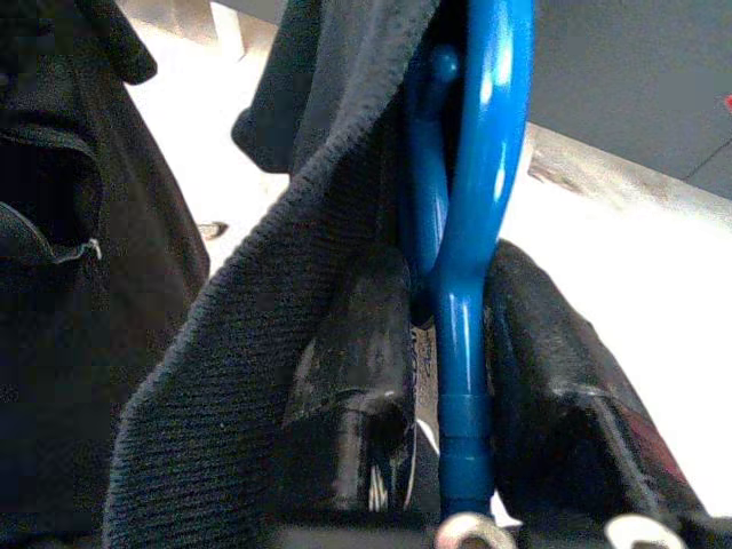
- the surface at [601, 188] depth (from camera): 1089 mm.
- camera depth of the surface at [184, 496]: 69 mm.
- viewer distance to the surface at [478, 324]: 72 mm.
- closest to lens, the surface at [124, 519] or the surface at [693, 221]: The surface at [124, 519].
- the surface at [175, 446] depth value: 68 mm.
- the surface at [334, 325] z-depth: 67 mm.
